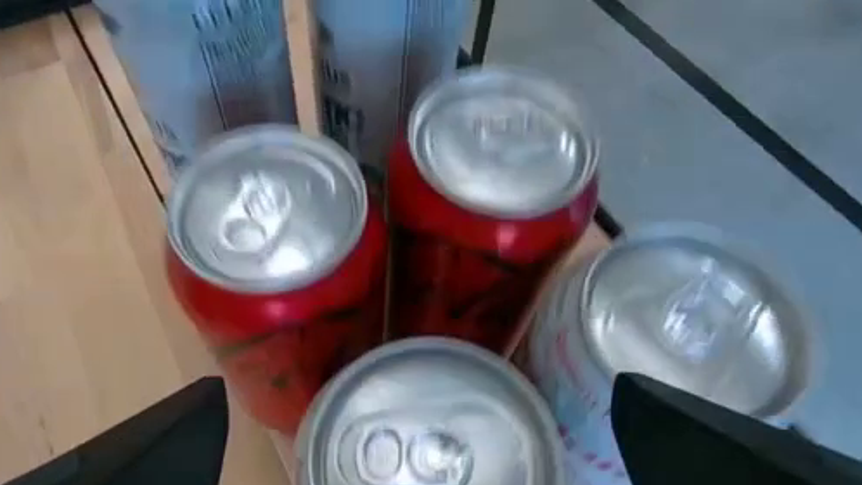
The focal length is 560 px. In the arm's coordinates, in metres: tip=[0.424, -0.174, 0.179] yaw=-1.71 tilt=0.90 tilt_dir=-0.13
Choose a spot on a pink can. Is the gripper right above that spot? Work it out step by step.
Pink can: at (430, 472)
Spot straight below the gripper: (411, 435)
Gap right in the picture ≈ 0.003 m
Gap up in the picture ≈ -0.009 m
Picture right, in the arm's axes = (cos(yaw), sin(yaw)) = (cos(-1.71), sin(-1.71)) = (-0.139, -0.990)
Picture up, in the arm's axes = (-sin(yaw), cos(yaw)) = (0.990, -0.139)
Move = gap right * picture right + gap up * picture up = 0.003 * (-0.139, -0.990) + (-0.009) * (0.990, -0.139) = (-0.009, -0.002) m
Target = tip + move = (0.424, -0.174) + (-0.009, -0.002) = (0.415, -0.176) m
Length of the move = sqrt((-0.009)^2 + (-0.002)^2) = 0.009 m
Lined up (within 0.02 m)? 0.009 < 0.02, so yes
